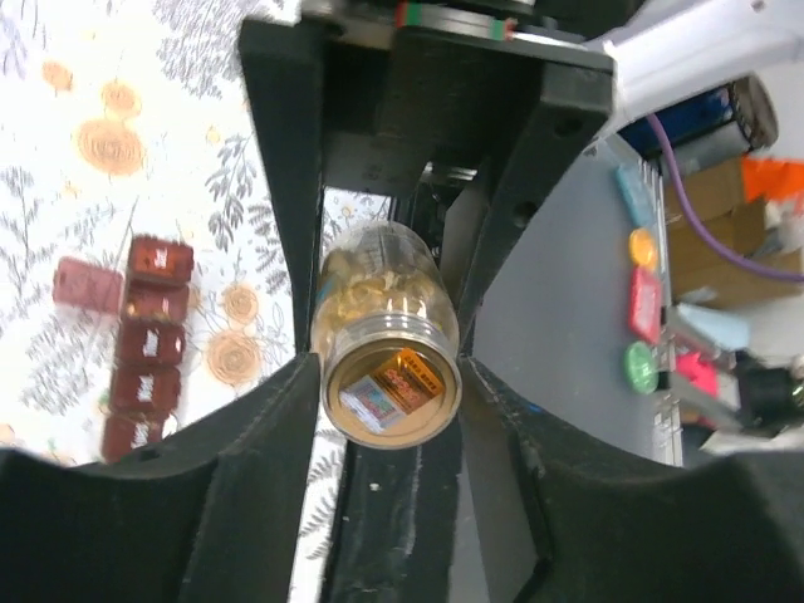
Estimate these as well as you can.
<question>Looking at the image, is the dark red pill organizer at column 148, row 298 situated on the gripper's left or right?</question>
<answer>Left</answer>
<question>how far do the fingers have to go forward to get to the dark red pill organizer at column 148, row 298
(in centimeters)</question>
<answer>12 centimeters</answer>
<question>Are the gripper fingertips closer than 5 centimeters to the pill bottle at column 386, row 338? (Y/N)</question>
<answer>Y</answer>
